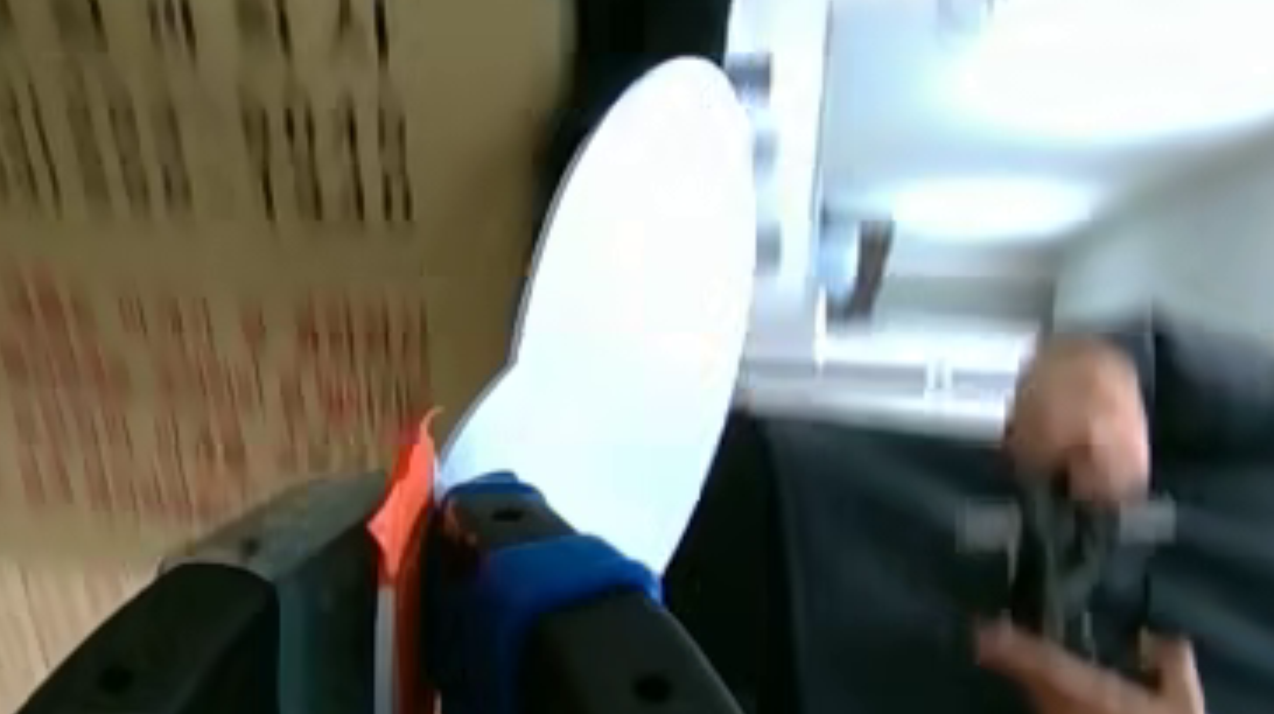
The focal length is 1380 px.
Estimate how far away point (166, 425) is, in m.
0.170
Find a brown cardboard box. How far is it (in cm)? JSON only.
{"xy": [124, 1], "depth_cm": 13.6}
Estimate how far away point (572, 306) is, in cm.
14.0
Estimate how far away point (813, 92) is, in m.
2.813
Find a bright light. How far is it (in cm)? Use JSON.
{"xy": [946, 211], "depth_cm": 323.2}
